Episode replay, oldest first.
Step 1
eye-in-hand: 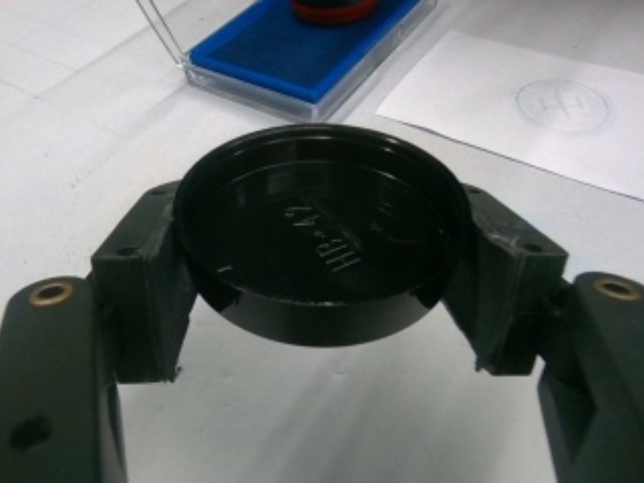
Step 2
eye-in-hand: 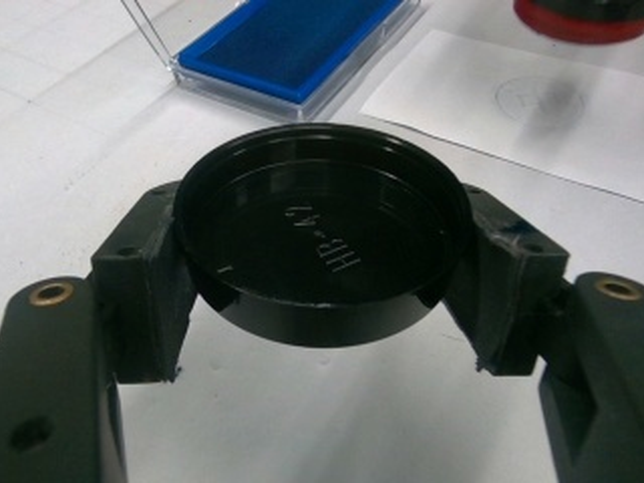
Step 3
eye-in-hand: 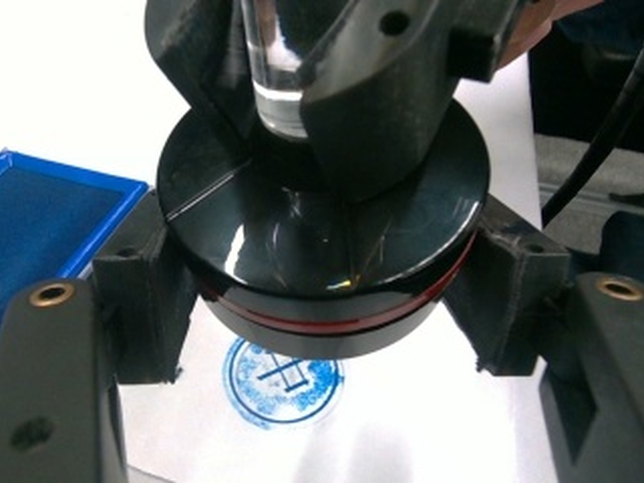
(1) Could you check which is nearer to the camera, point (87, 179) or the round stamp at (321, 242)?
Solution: The round stamp at (321, 242) is the nearer one.
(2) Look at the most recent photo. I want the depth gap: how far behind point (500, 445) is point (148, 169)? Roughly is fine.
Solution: Looks like 8 centimetres.
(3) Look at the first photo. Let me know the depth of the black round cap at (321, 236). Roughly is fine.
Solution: About 11 centimetres from the camera.
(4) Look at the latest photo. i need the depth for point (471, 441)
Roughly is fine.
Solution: Roughly 15 centimetres from the viewpoint.
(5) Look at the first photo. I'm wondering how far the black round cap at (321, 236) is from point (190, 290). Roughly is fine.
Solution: It comes to 3 centimetres.
